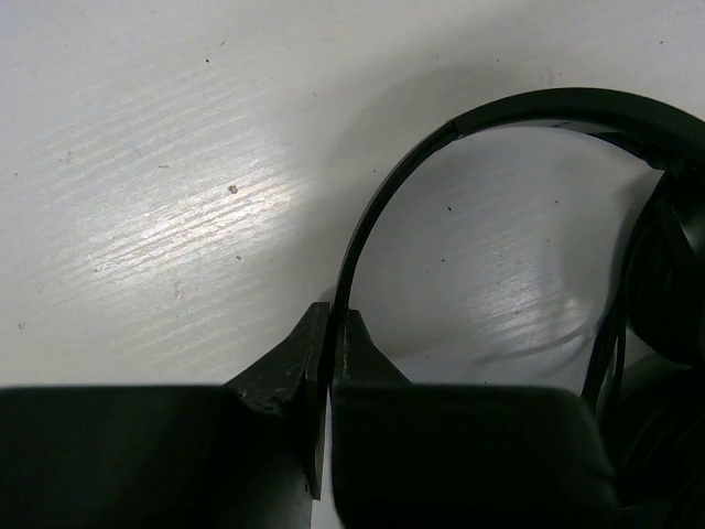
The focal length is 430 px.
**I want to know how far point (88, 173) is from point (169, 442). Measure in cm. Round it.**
14 centimeters

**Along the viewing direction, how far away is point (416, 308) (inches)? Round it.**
6 inches

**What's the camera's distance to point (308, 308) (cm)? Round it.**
14 centimeters

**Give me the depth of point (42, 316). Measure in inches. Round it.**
6 inches

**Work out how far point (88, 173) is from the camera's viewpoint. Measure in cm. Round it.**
14 centimeters

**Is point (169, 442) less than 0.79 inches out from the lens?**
no

